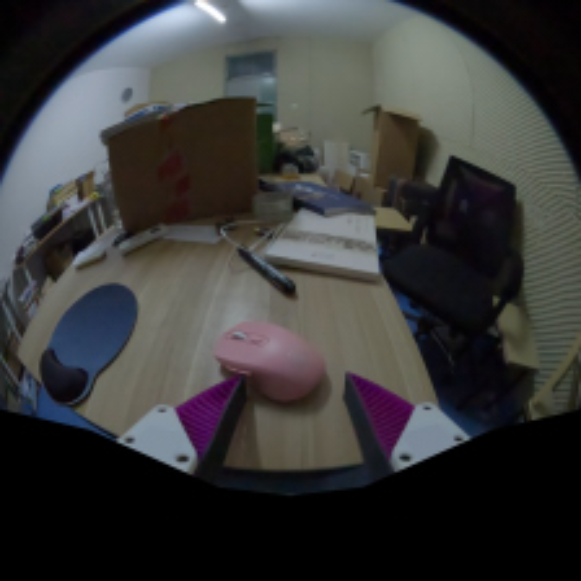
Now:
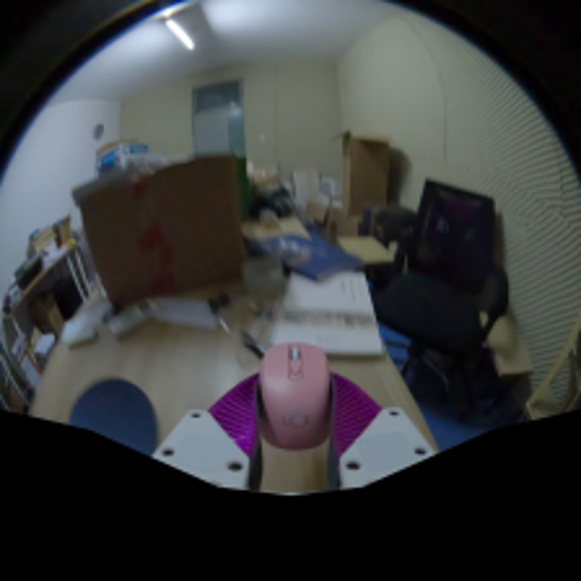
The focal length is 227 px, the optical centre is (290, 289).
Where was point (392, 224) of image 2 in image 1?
[414, 195]
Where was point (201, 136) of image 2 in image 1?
hidden
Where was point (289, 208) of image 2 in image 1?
[312, 166]
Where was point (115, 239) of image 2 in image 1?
[136, 169]
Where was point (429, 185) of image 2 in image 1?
[452, 161]
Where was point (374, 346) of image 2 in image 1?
[371, 268]
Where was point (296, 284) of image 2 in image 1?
[304, 215]
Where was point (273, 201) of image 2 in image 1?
[297, 157]
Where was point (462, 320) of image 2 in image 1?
[474, 296]
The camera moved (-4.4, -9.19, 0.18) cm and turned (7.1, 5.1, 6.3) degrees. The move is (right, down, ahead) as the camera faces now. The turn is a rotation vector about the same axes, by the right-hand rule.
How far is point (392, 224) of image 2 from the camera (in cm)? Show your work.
In image 1: (414, 195)
Lens distortion: too large to triangulate
Depth ~ 153.8 cm
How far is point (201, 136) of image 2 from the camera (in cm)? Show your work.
In image 1: hidden, so can't triangulate
Depth ~ 281.6 cm
